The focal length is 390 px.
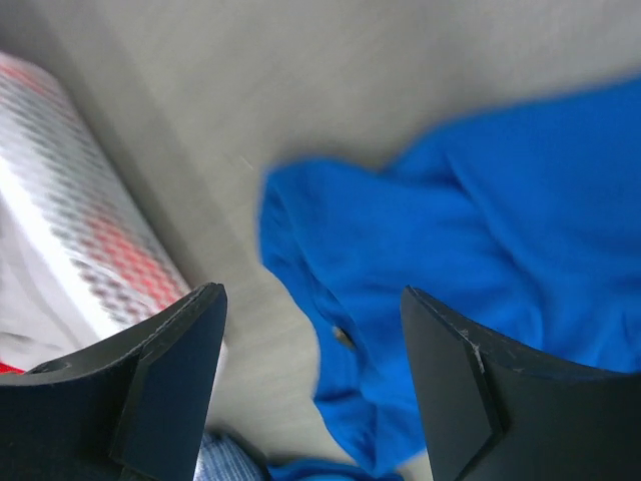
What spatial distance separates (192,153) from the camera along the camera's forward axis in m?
0.291

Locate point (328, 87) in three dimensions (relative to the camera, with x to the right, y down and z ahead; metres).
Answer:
(0.004, -0.095, 0.239)

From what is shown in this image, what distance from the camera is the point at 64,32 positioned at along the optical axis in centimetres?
29.2

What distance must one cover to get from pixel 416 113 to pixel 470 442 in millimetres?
187

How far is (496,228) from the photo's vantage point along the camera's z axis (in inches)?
8.54

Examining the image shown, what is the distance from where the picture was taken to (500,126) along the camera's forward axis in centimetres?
20.2

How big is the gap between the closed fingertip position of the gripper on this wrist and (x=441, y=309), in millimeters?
53

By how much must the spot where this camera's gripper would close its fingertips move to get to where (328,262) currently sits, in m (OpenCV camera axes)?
(0.008, -0.006, 0.104)

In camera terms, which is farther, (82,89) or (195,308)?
(82,89)

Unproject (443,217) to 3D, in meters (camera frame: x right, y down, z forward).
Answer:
(0.071, -0.014, 0.228)

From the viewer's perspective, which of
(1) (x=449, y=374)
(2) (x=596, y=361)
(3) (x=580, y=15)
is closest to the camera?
(1) (x=449, y=374)

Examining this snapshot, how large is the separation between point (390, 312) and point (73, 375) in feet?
0.713

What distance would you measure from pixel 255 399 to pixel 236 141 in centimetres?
23.3

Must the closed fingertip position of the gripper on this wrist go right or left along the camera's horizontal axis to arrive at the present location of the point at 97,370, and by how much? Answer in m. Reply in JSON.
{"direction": "left", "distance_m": 0.035}

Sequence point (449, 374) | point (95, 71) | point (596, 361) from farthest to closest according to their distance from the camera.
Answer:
1. point (95, 71)
2. point (596, 361)
3. point (449, 374)

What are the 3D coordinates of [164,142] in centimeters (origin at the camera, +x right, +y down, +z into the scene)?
(-11.8, -7.6, 29.6)

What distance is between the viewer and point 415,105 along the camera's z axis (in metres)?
0.226

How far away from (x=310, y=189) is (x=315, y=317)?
0.328ft

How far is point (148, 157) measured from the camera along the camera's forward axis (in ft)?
1.004

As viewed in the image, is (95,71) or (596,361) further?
(95,71)

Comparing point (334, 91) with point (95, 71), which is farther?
point (95, 71)

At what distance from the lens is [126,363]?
74 mm

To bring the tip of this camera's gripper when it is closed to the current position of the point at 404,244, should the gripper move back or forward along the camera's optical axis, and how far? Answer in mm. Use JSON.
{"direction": "forward", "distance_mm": 92}

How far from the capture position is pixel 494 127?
203 millimetres

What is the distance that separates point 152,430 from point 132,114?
0.276 meters

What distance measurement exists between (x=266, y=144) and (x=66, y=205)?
0.134m

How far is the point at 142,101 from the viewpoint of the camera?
290 mm
